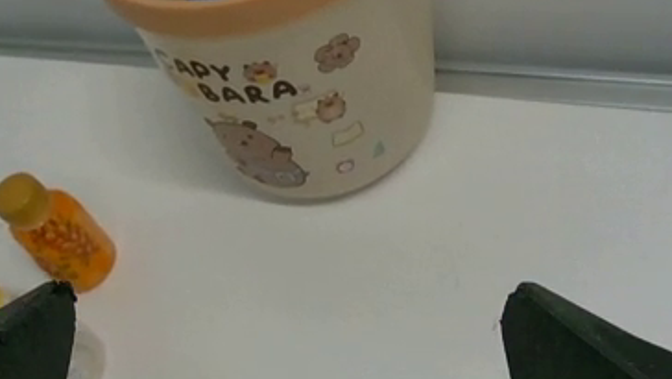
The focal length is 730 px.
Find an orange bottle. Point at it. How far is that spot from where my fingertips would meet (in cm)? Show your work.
Where the fingertips would meet: pixel (287, 298), depth ≈ 14.9 cm
Orange bottle: pixel (48, 220), depth ≈ 57.4 cm
Ahead = object depth - fingertip depth = 57.4 - 14.9 = 42.5 cm
Right of the fingertips ≈ -19.7 cm
Down from the fingertips ≈ 0.1 cm
Distance = √(ahead² + right² + down²) = √(42.5² + (-19.7)² + 0.1²) = 46.8 cm
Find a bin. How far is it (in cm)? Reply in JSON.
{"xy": [307, 73], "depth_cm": 47.9}
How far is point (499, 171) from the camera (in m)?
0.602
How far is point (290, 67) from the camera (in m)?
0.473
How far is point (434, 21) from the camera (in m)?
0.690
